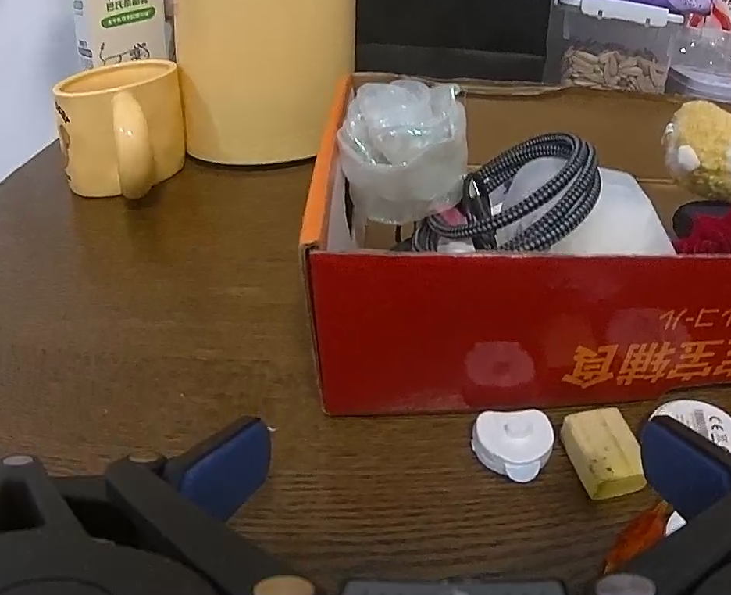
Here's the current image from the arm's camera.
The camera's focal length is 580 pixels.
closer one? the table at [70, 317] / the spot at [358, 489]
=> the spot at [358, 489]
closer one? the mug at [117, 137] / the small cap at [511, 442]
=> the small cap
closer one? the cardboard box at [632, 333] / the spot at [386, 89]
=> the cardboard box at [632, 333]
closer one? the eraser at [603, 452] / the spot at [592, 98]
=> the eraser at [603, 452]
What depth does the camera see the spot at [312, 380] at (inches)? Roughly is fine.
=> 9 inches
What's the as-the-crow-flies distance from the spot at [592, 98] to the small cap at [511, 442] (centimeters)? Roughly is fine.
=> 27 centimeters
